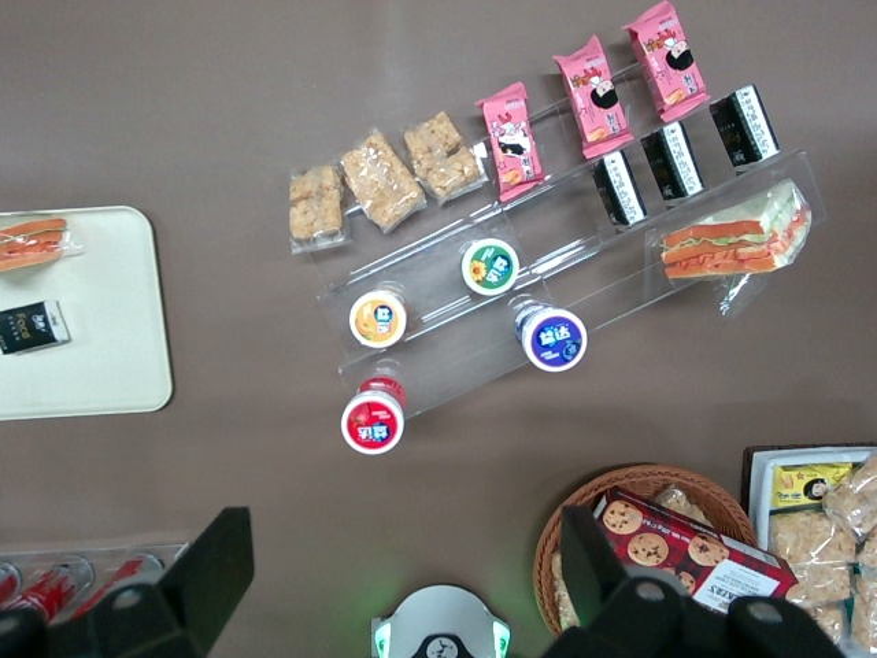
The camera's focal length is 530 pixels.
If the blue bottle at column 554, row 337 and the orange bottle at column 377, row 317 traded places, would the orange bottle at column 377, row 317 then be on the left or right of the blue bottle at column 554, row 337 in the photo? right
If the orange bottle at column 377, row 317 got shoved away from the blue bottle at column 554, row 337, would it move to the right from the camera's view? no
